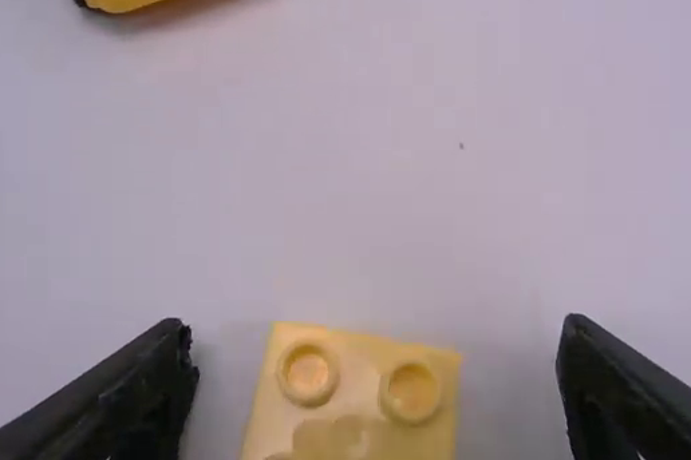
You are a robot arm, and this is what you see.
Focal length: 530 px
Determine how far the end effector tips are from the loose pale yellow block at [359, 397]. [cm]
1.4 cm
